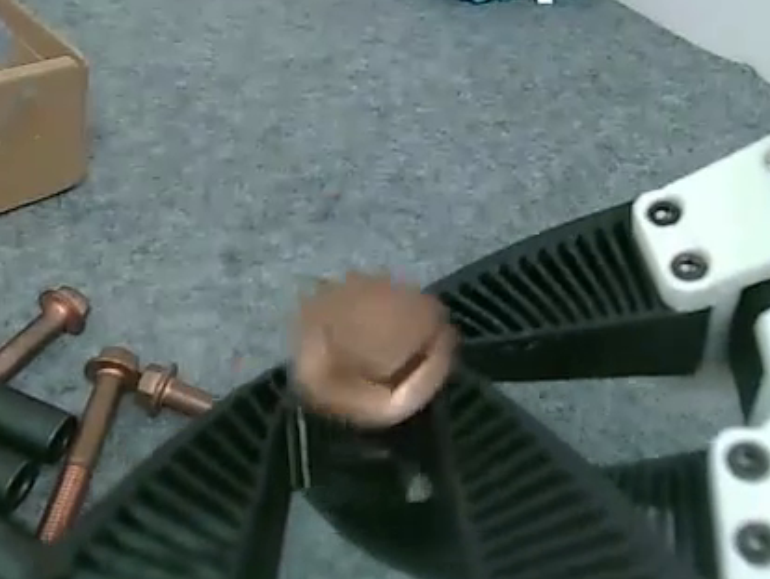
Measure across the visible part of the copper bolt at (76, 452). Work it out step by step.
Physical size ≈ 7.0 cm
Endpoints: (39, 536), (122, 349)
Size in the image = √((122 − 39)² + (536 − 349)²) = 205 px
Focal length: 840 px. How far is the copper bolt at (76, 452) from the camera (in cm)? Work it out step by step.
Distance = focal length × physical size ÷ size in the image = 840 × 7.0 ÷ 205 = 28.7 cm
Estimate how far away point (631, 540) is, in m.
0.086
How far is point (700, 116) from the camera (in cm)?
59.5
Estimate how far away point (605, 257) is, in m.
0.145
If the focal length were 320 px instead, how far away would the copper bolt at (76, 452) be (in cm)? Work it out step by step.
Distance = focal length × physical size ÷ size in the image = 320 × 7.0 ÷ 205 = 10.9 cm
